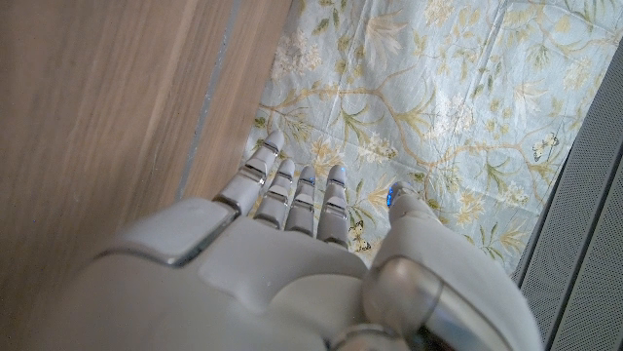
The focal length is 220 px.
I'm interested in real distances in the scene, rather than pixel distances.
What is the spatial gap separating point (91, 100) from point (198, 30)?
118mm

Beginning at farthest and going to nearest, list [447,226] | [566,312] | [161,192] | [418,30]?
[566,312] > [447,226] > [418,30] > [161,192]

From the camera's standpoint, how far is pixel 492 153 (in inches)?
23.49

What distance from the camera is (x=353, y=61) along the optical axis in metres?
0.53

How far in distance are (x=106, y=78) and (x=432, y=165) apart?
623 millimetres

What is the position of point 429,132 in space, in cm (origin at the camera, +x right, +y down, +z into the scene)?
(29.4, -12.1, 55.7)

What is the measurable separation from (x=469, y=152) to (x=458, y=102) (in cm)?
12.8

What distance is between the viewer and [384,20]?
0.50 meters

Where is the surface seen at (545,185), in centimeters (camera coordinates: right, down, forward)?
(66.9, 0.7, 62.9)

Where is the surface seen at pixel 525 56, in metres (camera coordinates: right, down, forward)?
(0.541, -0.303, 0.559)

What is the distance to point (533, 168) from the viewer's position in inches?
24.29

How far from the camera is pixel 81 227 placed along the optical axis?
0.487ft

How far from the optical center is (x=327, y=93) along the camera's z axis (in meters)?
0.53

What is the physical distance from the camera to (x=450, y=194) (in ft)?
1.96

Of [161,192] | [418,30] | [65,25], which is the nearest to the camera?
[65,25]

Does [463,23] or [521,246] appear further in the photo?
[521,246]

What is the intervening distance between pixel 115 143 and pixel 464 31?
70.8cm

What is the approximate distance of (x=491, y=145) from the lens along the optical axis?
0.59 meters

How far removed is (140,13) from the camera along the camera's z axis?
0.14 m

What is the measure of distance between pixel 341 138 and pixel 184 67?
15.66 inches

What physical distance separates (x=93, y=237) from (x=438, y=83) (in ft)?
2.17

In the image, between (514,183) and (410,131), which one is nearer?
(410,131)

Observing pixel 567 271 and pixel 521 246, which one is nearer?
pixel 521 246
